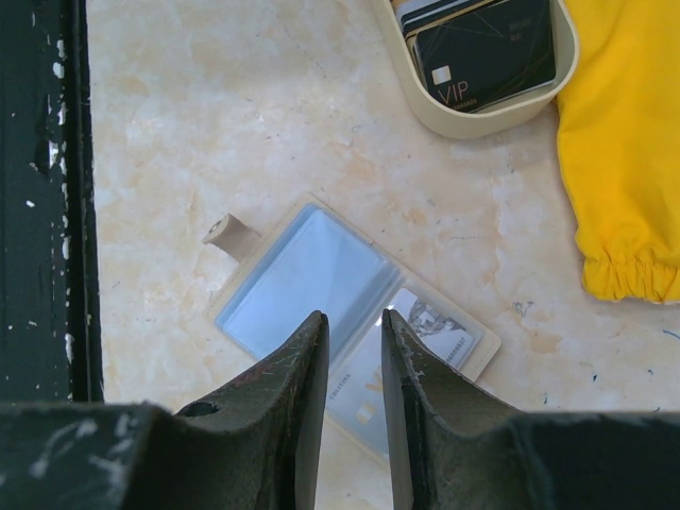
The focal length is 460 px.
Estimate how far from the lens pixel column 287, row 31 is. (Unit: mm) About 323 millimetres.
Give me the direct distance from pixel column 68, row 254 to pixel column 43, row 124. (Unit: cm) About 9.2 centimetres.
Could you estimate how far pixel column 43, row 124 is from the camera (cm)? About 32.0 centimetres.
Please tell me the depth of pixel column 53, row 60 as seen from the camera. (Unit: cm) About 32.7 centimetres.
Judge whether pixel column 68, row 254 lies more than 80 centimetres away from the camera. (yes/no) No.
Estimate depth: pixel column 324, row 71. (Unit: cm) About 31.6 centimetres.
